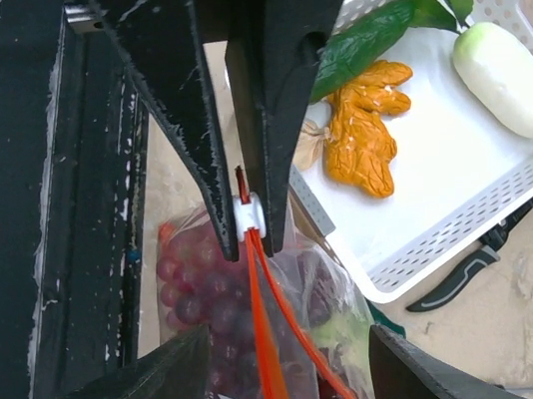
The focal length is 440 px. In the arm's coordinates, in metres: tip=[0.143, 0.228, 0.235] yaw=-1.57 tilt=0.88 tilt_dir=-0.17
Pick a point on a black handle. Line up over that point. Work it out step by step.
Black handle: at (482, 258)
Where the gripper would land: (235, 301)
Offset right in the picture ≈ 0.230 m
Offset up in the picture ≈ 0.037 m
Picture right, in the arm's axes = (cos(yaw), sin(yaw)) = (cos(-1.57), sin(-1.57)) = (0.001, -1.000)
Picture up, in the arm's axes = (-sin(yaw), cos(yaw)) = (1.000, 0.001)
Move = offset right * picture right + offset up * picture up = 0.230 * (0.001, -1.000) + 0.037 * (1.000, 0.001) = (0.037, -0.230) m
Target = tip + move = (0.143, 0.228) + (0.037, -0.230) = (0.180, -0.002) m
Distance to move = sqrt(0.037^2 + (-0.230)^2) = 0.233 m
Lined up already (within 0.02 m)? 0.233 >= 0.02, so no
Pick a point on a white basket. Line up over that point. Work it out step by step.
White basket: at (471, 170)
Where the gripper would land: (235, 301)
Offset right in the picture ≈ 0.226 m
Offset up in the picture ≈ 0.123 m
Picture right, in the arm's axes = (cos(yaw), sin(yaw)) = (cos(-1.57), sin(-1.57)) = (0.001, -1.000)
Picture up, in the arm's axes = (-sin(yaw), cos(yaw)) = (1.000, 0.001)
Move = offset right * picture right + offset up * picture up = 0.226 * (0.001, -1.000) + 0.123 * (1.000, 0.001) = (0.123, -0.226) m
Target = tip + move = (0.143, 0.228) + (0.123, -0.226) = (0.266, 0.002) m
Distance to move = sqrt(0.123^2 + (-0.226)^2) = 0.257 m
Lined up already (within 0.02 m)? 0.257 >= 0.02, so no
